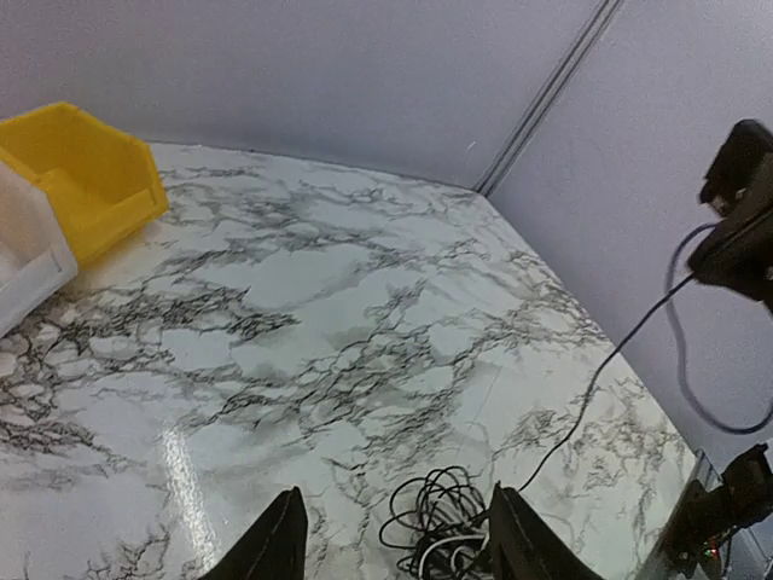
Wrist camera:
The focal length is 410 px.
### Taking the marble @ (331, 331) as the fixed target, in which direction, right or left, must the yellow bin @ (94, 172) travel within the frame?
right

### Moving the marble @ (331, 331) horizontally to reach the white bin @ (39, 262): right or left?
left

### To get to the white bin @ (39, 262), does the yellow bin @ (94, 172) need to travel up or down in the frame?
down

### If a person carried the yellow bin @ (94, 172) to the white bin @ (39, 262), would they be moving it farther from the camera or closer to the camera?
closer

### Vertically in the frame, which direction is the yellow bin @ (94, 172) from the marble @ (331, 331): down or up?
up

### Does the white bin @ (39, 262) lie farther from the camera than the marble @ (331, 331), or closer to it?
closer

